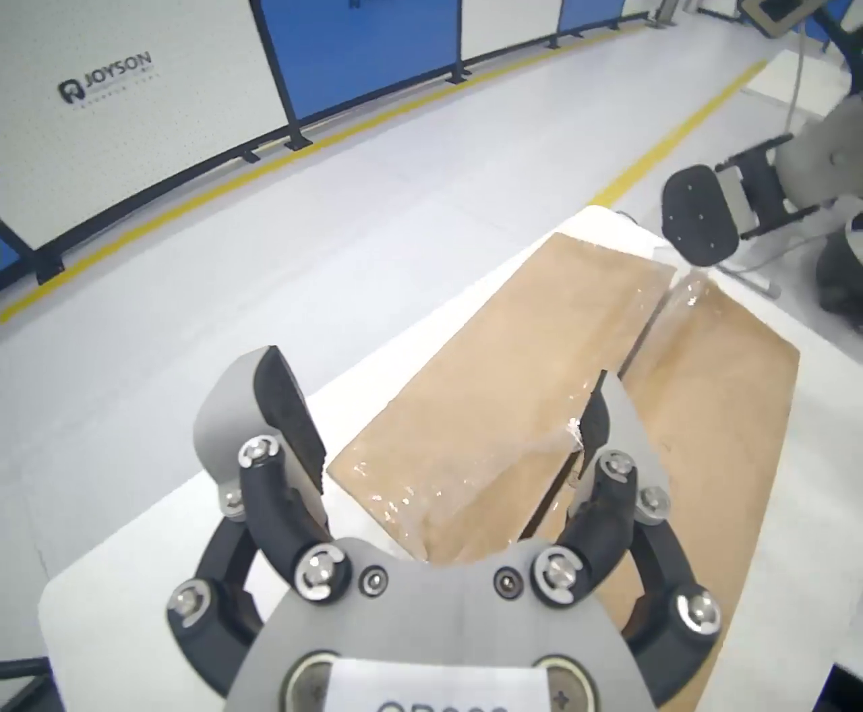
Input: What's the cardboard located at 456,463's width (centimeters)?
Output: 11.4
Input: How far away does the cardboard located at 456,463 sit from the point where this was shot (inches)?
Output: 7.9
